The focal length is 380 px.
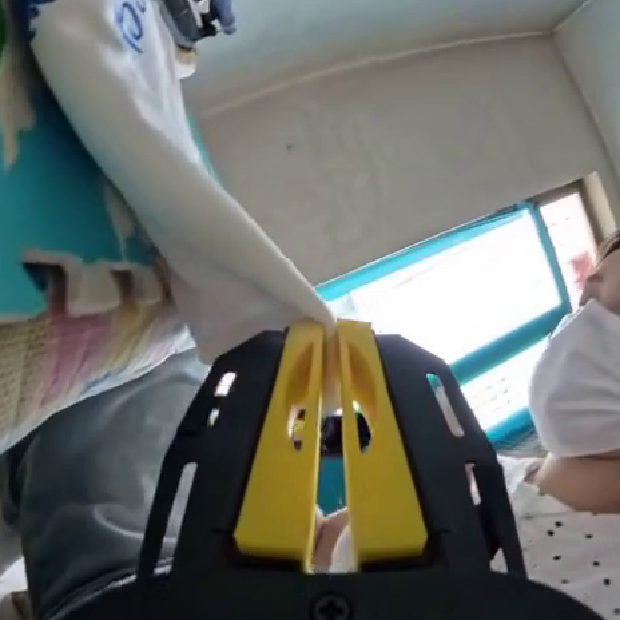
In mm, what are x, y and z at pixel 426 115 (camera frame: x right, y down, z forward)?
(740, -1271, 2187)

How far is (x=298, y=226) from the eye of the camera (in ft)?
7.485

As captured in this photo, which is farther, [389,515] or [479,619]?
[389,515]

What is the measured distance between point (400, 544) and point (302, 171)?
2.370 metres

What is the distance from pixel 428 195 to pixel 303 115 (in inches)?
37.07

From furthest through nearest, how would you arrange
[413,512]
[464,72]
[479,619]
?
[464,72] > [413,512] > [479,619]

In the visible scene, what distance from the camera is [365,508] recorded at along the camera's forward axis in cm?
6.5

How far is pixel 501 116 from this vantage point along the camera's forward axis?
215.6cm

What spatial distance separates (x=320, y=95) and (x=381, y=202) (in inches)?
31.79

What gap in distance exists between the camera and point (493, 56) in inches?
82.94

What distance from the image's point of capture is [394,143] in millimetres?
2217

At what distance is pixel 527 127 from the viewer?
84.16 inches

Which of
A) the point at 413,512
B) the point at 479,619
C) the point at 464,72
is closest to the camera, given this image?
the point at 479,619

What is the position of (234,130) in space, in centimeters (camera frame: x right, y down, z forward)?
(-49.2, -113.3, 221.8)

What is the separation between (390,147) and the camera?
2.220m

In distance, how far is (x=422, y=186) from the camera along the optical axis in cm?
224.3

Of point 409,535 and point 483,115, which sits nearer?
point 409,535

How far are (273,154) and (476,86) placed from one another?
57.62 inches

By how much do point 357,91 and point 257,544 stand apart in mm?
2592

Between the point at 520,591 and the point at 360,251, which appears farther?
the point at 360,251

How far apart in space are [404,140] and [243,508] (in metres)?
2.494

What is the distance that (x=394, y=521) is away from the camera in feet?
0.204

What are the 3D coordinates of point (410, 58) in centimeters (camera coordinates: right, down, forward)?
(64.6, -169.9, 214.7)
